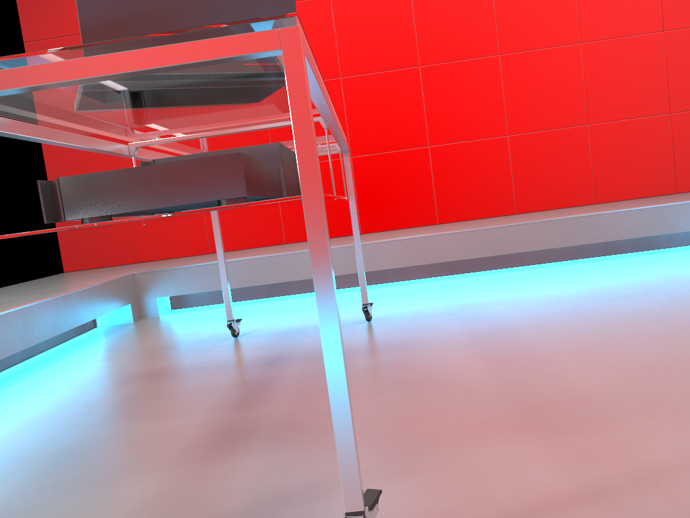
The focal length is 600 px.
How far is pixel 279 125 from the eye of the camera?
147cm

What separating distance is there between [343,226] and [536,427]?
2.82 metres

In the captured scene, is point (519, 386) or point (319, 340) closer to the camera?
point (519, 386)

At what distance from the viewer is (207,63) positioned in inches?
28.4

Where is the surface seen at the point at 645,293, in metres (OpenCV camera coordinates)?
(1.09, 0.13, 2.16)

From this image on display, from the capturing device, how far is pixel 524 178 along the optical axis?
3788 millimetres

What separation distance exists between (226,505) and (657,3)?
3.93 meters

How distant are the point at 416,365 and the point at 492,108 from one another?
256 centimetres

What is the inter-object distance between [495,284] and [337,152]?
1043 mm

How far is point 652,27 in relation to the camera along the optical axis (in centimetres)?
367

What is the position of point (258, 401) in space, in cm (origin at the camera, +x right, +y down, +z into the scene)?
(-22, 36, 150)

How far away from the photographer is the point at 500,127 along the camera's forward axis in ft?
12.3

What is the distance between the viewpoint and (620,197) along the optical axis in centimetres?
378

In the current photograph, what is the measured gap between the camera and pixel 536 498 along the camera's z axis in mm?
875

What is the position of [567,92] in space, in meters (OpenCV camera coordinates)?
(1.38, -1.04, 3.73)

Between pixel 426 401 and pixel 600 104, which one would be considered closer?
pixel 426 401

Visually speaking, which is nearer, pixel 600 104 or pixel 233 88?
pixel 233 88

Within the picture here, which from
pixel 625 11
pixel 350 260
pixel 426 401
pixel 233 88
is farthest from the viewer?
pixel 625 11

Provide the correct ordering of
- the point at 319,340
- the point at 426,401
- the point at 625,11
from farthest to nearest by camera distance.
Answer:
the point at 625,11
the point at 319,340
the point at 426,401

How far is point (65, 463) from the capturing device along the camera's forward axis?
1.25m

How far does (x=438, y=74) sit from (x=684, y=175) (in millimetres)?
1663

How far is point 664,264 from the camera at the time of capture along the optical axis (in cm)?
271

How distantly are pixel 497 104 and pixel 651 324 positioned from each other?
7.62 ft
